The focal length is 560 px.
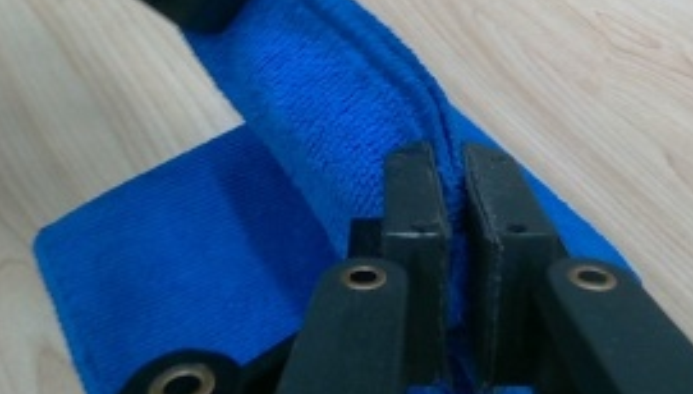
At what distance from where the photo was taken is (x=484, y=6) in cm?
27.8

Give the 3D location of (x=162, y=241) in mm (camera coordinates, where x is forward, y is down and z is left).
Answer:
(186, 14, 59)

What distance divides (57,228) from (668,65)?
0.263 metres

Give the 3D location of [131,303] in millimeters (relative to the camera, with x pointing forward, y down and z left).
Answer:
(179, 32, 65)

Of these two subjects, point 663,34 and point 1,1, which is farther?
point 1,1

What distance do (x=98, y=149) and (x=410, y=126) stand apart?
18.9cm

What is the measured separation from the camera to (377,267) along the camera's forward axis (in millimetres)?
70

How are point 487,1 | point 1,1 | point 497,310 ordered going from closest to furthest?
point 497,310 → point 487,1 → point 1,1

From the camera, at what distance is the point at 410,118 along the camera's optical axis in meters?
0.102

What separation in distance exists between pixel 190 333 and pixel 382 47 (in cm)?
10.7

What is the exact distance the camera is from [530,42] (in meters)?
0.260

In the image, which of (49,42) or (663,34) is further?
(49,42)

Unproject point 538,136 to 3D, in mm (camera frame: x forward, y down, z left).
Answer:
(231, -26, -82)

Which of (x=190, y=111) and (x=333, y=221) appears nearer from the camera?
(x=333, y=221)

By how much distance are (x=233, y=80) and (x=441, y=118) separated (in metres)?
0.066

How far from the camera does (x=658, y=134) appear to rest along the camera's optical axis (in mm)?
225

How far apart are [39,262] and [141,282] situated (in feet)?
0.127

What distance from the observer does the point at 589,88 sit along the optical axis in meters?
0.242

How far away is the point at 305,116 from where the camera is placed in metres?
0.114

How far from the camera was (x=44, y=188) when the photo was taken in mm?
240

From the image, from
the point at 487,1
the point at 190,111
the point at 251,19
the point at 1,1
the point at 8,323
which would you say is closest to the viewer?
the point at 251,19

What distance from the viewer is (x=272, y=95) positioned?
4.72 inches

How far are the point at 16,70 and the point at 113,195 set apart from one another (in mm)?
132
